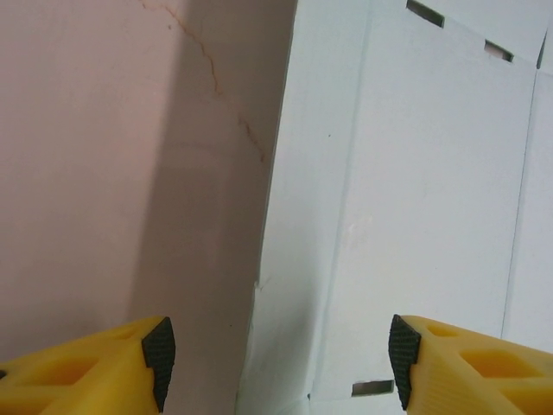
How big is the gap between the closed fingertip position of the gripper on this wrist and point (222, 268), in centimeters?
3.6

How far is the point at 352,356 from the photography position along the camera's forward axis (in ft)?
0.445

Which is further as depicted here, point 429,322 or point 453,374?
point 429,322

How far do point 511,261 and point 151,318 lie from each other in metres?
0.163

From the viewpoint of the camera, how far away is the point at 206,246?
11.8 cm

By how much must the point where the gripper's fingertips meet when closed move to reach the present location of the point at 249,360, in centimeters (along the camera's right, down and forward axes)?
(-1.1, 1.8, 2.2)

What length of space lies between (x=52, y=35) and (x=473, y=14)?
0.556 feet

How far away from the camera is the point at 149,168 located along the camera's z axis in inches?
4.43

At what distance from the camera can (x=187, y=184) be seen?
0.381 feet

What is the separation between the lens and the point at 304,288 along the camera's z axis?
12.4 centimetres

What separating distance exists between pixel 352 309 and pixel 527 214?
10.5cm

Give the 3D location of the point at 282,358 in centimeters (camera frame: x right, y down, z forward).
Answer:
(0.2, 5.4, 12.1)

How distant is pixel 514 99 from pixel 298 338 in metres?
0.151

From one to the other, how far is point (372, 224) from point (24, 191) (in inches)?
4.78

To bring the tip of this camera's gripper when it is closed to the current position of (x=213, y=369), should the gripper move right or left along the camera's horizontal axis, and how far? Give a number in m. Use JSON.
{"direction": "left", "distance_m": 0.024}

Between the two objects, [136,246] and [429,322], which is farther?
[136,246]

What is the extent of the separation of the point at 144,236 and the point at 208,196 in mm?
25

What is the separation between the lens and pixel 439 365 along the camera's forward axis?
0.067 m

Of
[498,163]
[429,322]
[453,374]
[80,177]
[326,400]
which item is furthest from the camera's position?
[498,163]

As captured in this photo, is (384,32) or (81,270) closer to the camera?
(81,270)

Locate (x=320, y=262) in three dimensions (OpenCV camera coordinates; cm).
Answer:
(1.6, 2.1, 12.7)

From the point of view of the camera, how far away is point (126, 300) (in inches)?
4.37

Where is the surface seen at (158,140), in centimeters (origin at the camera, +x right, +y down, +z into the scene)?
(-4.0, -2.2, 11.3)

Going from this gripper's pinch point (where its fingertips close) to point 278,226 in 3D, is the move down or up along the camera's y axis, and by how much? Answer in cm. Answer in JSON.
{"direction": "up", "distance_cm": 2.8}

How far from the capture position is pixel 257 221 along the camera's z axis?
4.88 inches

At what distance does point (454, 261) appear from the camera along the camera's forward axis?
151 mm

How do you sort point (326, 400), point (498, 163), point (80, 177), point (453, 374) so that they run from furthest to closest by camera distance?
1. point (498, 163)
2. point (326, 400)
3. point (80, 177)
4. point (453, 374)
